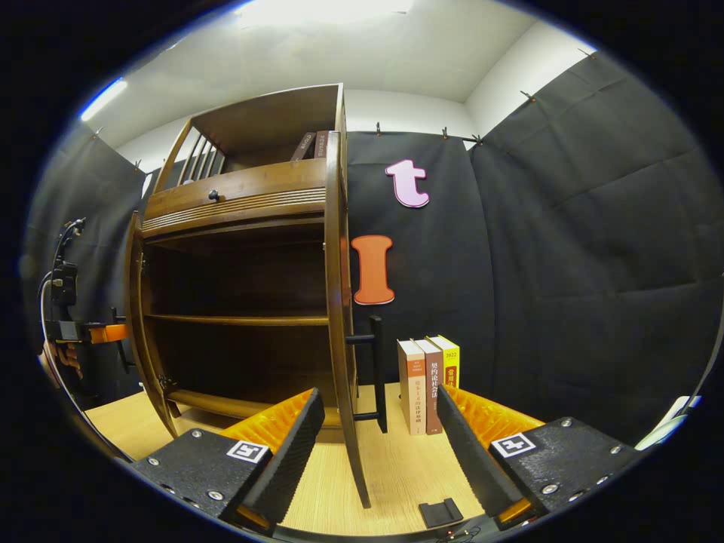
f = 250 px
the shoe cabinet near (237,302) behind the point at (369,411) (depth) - 14.0 centimeters.
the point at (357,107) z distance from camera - 174.0 centimeters.
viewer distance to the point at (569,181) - 59.5 centimeters.
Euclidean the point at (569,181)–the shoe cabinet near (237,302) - 138.3 centimeters.
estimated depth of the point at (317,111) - 73.2 centimeters.
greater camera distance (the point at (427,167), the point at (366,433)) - The point at (427,167).
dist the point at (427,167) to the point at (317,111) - 69.3 centimeters.
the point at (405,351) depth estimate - 56.9 centimeters.
